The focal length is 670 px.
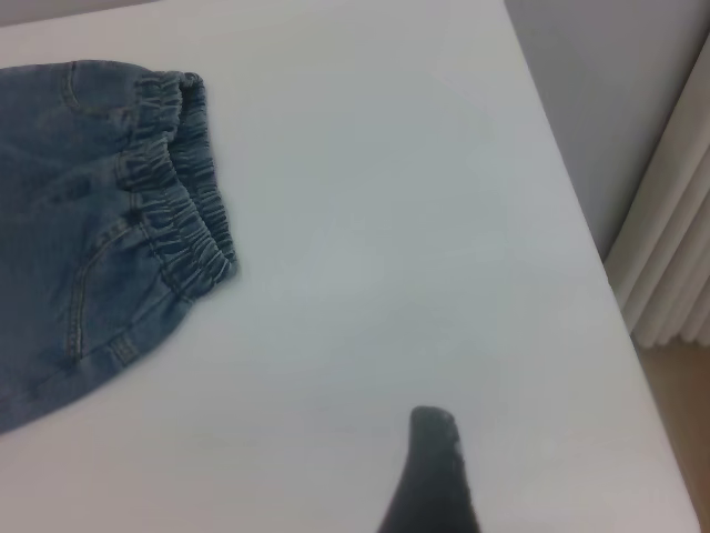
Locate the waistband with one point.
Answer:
(183,190)

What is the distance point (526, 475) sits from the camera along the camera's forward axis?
1.307 feet

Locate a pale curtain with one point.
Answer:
[677, 254]
